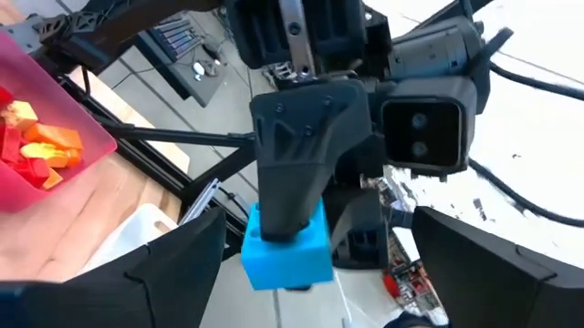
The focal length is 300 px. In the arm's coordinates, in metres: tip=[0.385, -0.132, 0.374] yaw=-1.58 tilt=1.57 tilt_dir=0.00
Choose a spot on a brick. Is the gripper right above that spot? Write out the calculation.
Brick: at (287, 251)
Spot straight below the gripper: (316, 221)
Error right in the image ≈ -0.001 m
Error up in the image ≈ -0.010 m
Image right, in the arm's axes = (cos(yaw), sin(yaw)) = (cos(-1.58), sin(-1.58)) = (-0.009, -1.000)
Image up, in the arm's axes = (-sin(yaw), cos(yaw)) = (1.000, -0.009)
Move = error right × image right + error up × image up = -0.001 × (-0.009, -1.000) + (-0.010) × (1.000, -0.009) = (-0.010, 0.001) m
Target = tip + move = (0.385, -0.132) + (-0.010, 0.001) = (0.375, -0.131) m
Distance to move = √((-0.010)² + 0.001²) = 0.010 m
Lined up (within 0.02 m)? 0.010 < 0.02, so yes
